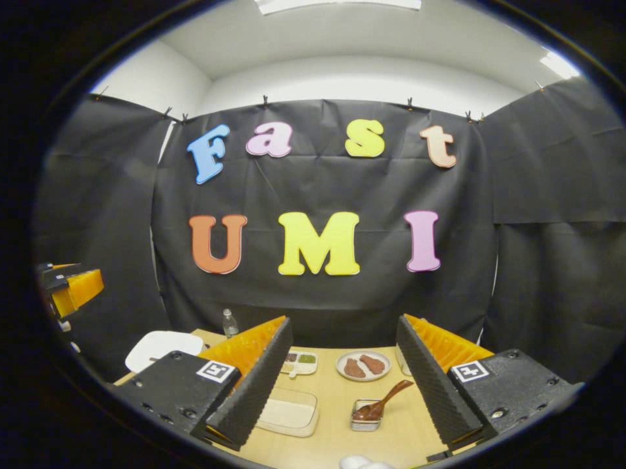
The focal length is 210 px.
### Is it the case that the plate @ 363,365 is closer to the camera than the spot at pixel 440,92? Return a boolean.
True

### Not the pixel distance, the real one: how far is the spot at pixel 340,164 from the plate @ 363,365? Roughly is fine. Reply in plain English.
It comes to 0.97 m.

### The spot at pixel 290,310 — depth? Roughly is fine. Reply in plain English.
That's 0.87 m.

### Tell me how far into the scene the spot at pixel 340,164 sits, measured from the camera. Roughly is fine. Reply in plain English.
It's about 0.93 m away.

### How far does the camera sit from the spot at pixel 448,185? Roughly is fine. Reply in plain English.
Roughly 0.85 m.

